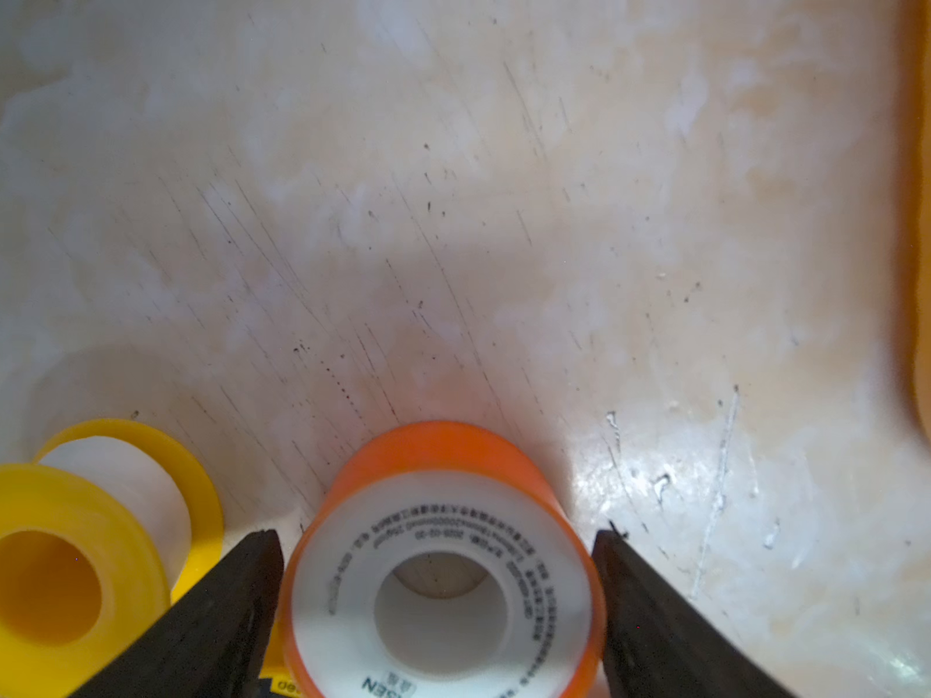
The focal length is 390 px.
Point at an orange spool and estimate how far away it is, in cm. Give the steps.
Position in the image: (443, 460)
Endpoints: (290, 559), (590, 559)
Apparent size = 590 - 290 = 300 px
Real size: about 6.0 cm
Distance = focal length * real size / apparent size = 390 * 6.0 / 300 = 7.8 cm
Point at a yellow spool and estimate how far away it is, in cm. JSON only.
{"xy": [33, 580], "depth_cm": 9.4}
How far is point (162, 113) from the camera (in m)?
0.09
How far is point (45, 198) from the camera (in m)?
0.10
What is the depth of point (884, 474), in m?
0.10
